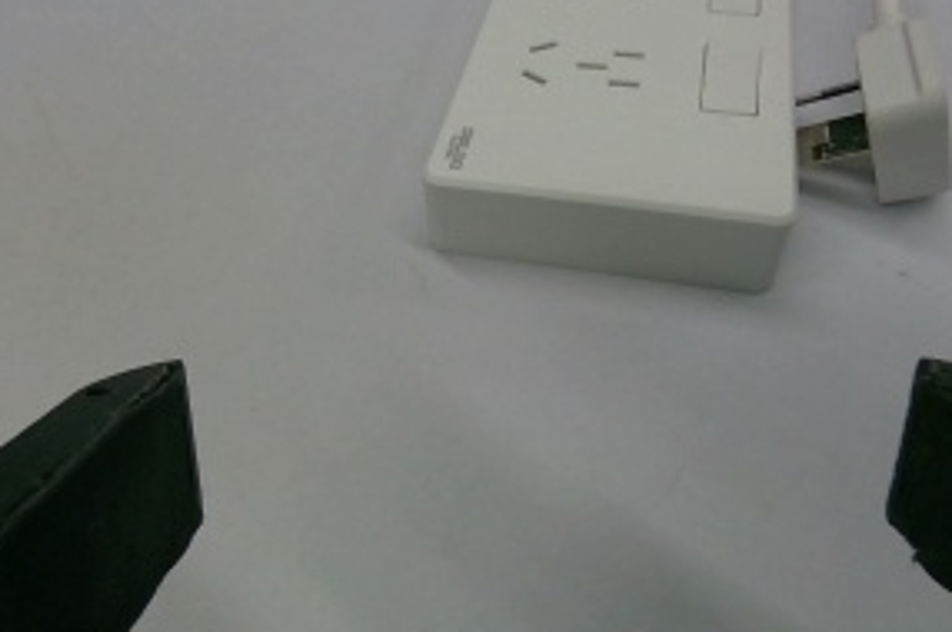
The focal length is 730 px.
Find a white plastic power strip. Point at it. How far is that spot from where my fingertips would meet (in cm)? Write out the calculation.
Where the fingertips would meet: pixel (532, 377), depth ≈ 11.2 cm
White plastic power strip: pixel (610, 167), depth ≈ 17.1 cm
Forward = object depth − fingertip depth = 17.1 − 11.2 = 5.9 cm
Right of the fingertips ≈ 2.3 cm
Down from the fingertips ≈ -4.6 cm
Straight-line distance = √(forward² + right² + down²) = √(5.9² + 2.3² + (-4.6)²) = 7.8 cm
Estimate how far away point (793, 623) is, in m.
0.132
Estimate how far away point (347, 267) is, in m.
0.190
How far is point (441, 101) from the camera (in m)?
0.229
